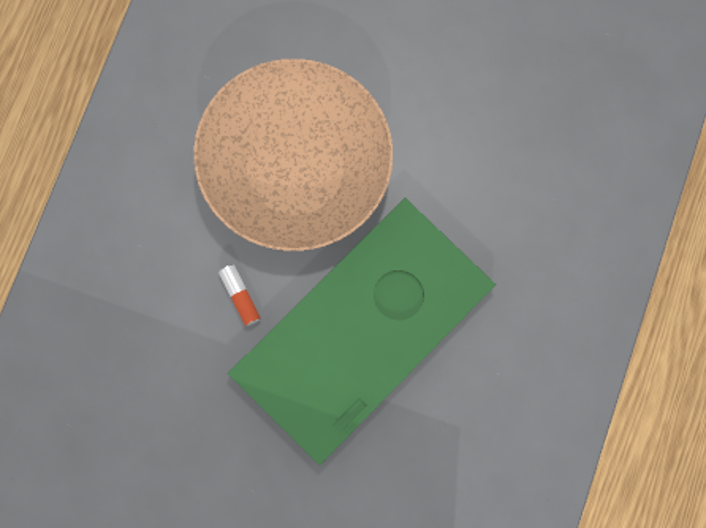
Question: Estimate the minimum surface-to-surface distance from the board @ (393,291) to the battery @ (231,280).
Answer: 14 mm

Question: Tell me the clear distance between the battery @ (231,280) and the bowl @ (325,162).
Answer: 32 mm

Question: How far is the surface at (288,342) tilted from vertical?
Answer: 90°

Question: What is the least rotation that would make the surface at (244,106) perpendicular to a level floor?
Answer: 46°

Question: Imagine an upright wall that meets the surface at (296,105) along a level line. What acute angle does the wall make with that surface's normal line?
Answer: 40°

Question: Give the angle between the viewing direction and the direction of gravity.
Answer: 11°

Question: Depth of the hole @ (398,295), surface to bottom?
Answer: 5 mm

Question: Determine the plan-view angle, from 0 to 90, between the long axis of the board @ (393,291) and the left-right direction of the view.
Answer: 46°

